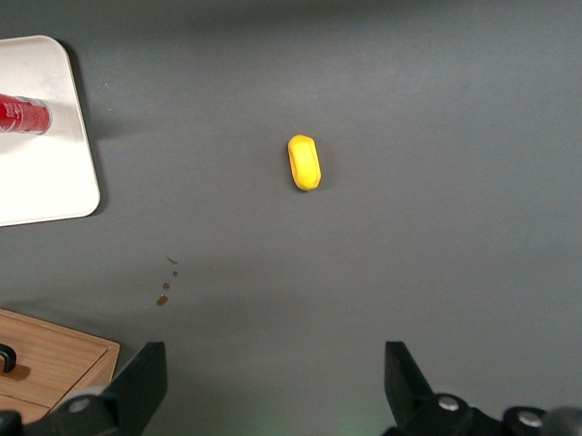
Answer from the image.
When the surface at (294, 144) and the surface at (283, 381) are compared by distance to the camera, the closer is the surface at (294, 144).
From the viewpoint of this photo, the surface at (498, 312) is 63.6 cm away.
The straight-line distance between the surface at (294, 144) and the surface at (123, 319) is 41.0 cm.
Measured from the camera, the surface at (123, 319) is 62.7 cm away.
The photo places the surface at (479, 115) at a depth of 57.1 cm.
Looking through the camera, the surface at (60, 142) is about 57.0 cm away.
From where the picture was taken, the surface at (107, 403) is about 10.6 cm away.
